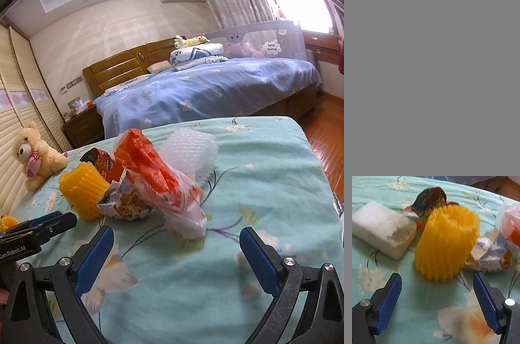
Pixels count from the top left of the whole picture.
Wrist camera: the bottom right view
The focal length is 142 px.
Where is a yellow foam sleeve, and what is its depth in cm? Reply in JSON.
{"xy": [446, 242], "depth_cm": 12.3}
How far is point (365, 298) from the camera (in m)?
0.13
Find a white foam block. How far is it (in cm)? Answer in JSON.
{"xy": [383, 231], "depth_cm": 15.9}
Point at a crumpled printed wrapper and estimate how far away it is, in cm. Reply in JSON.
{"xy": [492, 256], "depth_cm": 16.4}
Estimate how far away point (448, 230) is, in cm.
11.9
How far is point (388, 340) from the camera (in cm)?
10.5
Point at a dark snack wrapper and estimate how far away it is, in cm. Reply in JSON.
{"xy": [430, 202], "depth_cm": 17.8}
